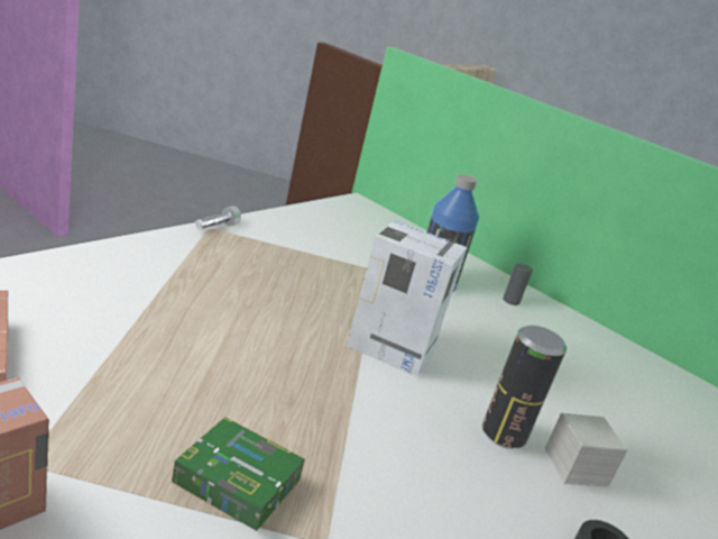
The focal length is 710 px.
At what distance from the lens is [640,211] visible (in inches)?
41.21

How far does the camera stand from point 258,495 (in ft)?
1.979

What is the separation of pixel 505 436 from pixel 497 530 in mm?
125

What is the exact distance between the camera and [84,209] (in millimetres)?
2726

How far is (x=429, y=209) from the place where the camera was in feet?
4.239

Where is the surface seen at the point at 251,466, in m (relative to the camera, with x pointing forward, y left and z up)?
(0.632, 0.096, -0.176)

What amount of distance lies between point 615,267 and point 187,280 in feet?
2.083

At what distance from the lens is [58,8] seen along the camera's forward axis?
7.127 feet

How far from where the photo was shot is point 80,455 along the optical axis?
0.632m

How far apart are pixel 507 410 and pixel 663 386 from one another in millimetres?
345

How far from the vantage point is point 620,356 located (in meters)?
1.042

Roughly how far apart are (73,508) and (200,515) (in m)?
0.104

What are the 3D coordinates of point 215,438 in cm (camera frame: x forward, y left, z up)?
(65.3, 13.3, -15.6)

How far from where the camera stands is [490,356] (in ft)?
3.138

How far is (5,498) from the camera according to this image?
1.750 feet

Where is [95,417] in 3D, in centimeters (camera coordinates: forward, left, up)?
(67.9, 25.5, -14.3)
